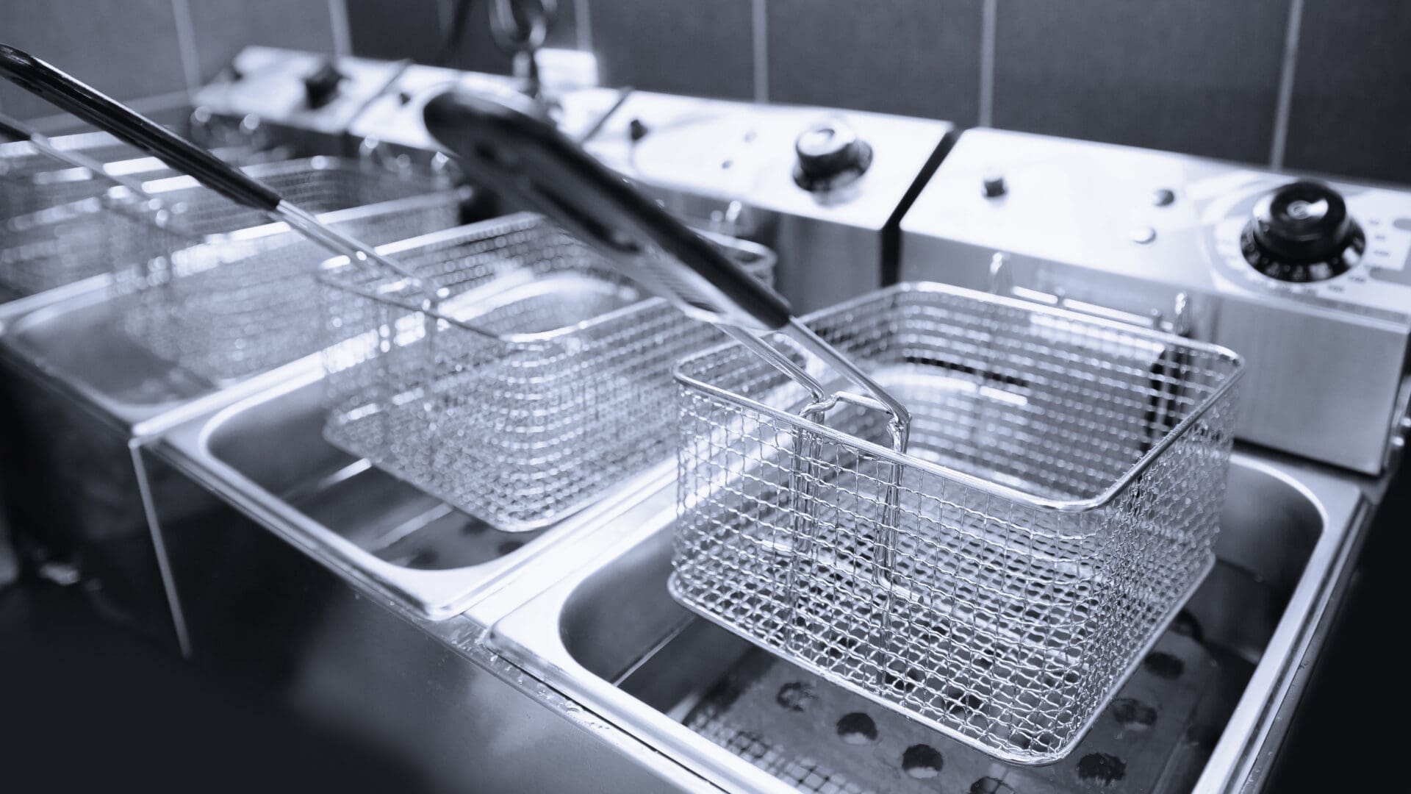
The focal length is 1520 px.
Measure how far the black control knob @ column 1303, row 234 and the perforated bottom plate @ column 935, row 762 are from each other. 34.6 cm
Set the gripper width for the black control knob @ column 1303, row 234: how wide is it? 6.7 cm
